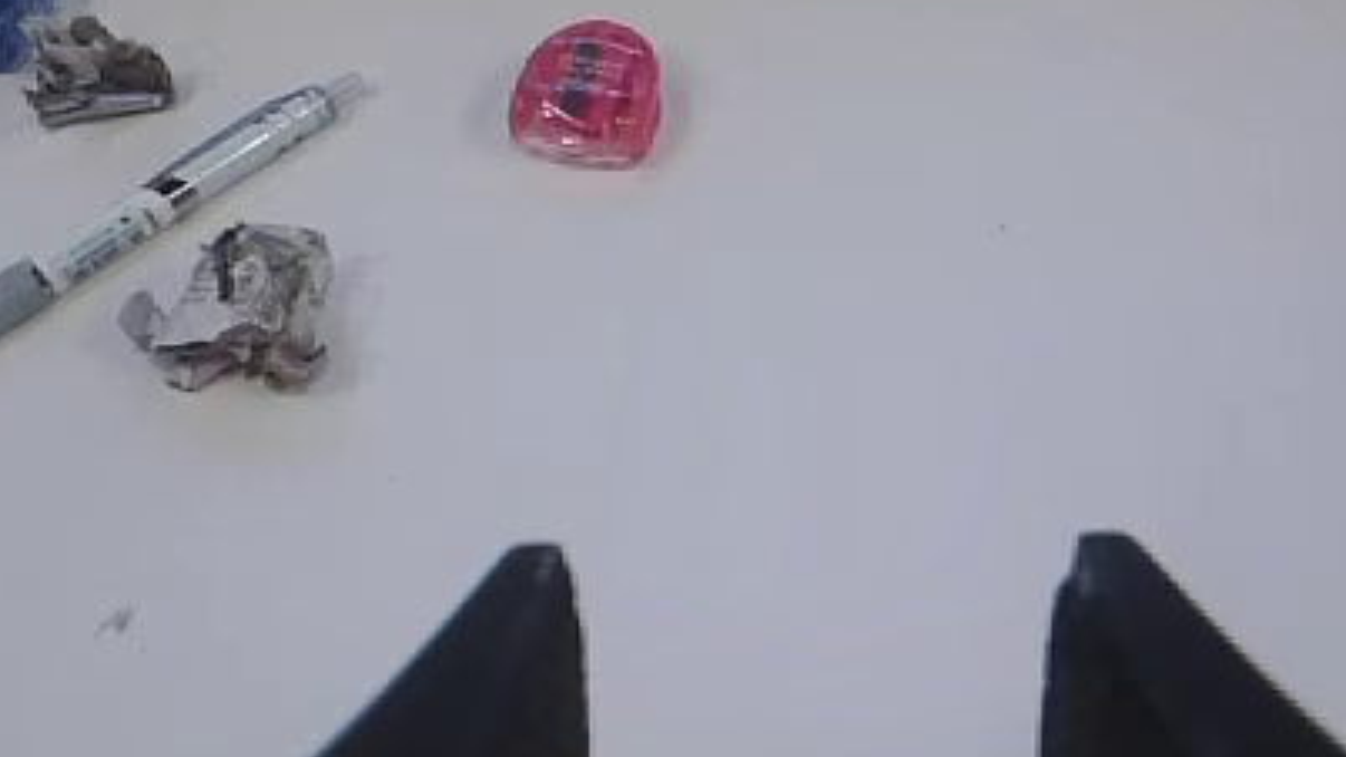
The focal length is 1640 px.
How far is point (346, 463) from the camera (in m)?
0.38
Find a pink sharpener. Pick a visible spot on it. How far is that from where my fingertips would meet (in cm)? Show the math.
Where the fingertips would meet: at (806, 587), depth: about 12.1 cm
Pink sharpener: at (590, 95), depth: about 43.0 cm
Ahead = object depth - fingertip depth = 43.0 - 12.1 = 30.9 cm
Right of the fingertips: about -5.9 cm
Down from the fingertips: about -6.4 cm
Total distance = sqrt(ahead^2 + right^2 + down^2) = sqrt(30.9^2 + (-5.9)^2 + (-6.4)^2) = 32.1 cm
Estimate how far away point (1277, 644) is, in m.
0.35
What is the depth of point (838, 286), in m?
0.41
